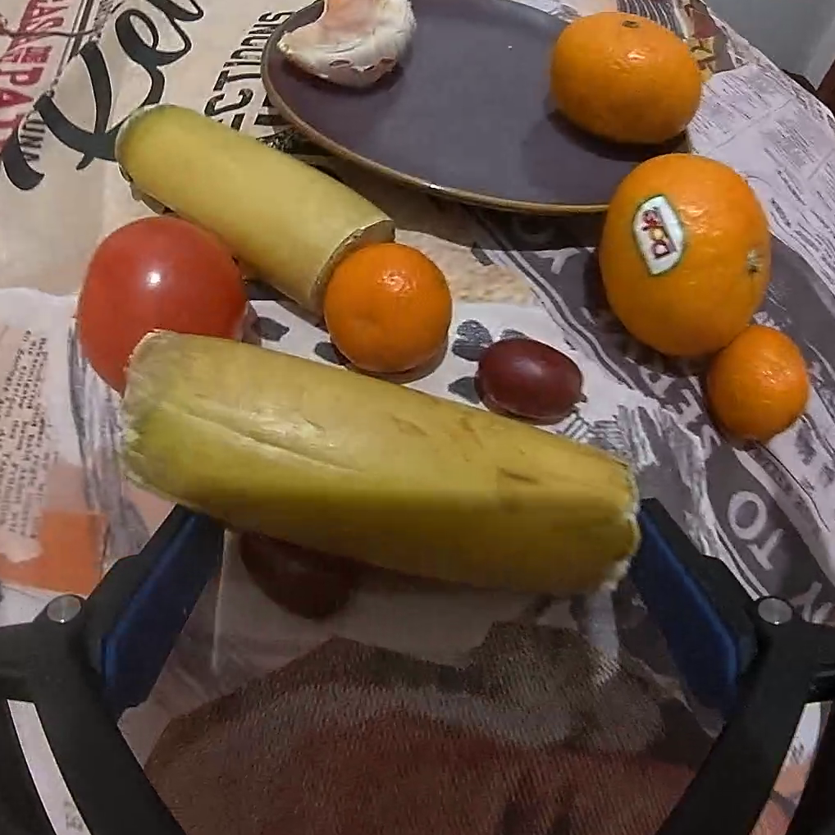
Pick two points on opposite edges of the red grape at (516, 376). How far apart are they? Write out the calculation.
True size ~ 2.9 cm
Edges: (478, 366), (582, 394)
Size in pixels = sqrt((582 - 478)**2 + (394 - 366)**2) = 108 px
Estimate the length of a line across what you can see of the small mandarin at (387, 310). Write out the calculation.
True size ~ 3.3 cm
Edges: (324, 294), (450, 326)
Size in pixels = sqrt((450 - 324)**2 + (326 - 294)**2) = 130 px
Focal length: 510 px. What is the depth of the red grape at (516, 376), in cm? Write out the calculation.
Distance = focal length * true size / size in pixels = 510 * 2.9 / 108 = 13.7 cm
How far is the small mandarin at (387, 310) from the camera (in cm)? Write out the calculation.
Distance = focal length * true size / size in pixels = 510 * 3.3 / 130 = 12.9 cm
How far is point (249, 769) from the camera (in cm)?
7.9
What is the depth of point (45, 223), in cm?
15.5
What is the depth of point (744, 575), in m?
0.118
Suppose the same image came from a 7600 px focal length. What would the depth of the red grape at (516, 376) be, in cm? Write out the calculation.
Distance = focal length * true size / size in pixels = 7600 * 2.9 / 108 = 204.1 cm
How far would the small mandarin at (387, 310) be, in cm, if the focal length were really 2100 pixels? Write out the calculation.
Distance = focal length * true size / size in pixels = 2100 * 3.3 / 130 = 53.3 cm
